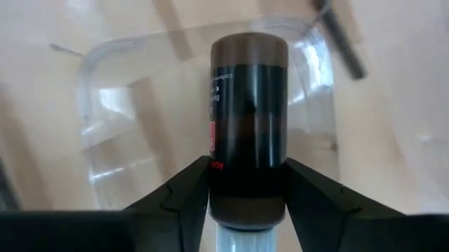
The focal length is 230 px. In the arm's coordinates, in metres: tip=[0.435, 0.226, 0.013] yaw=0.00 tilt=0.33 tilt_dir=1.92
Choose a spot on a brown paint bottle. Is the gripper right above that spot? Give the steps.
Brown paint bottle: pixel (247, 126)
Where the gripper would land: (246, 165)
Error right in the picture ≈ 0.001 m
Error up in the picture ≈ 0.020 m
Picture right, in the arm's axes = (cos(yaw), sin(yaw)) = (cos(0.00), sin(0.00)) = (1.000, 0.000)
Picture up, in the arm's axes = (-sin(yaw), cos(yaw)) = (0.000, 1.000)
Move = error right * picture right + error up * picture up = 0.001 * (1.000, 0.000) + 0.020 * (0.000, 1.000) = (0.001, 0.020) m
New position = tip + move = (0.435, 0.226) + (0.001, 0.020) = (0.436, 0.246) m
Length of the move = sqrt(0.001^2 + 0.020^2) = 0.02002 m
Lined up (within 0.02 m)? 0.02002 >= 0.02, so no
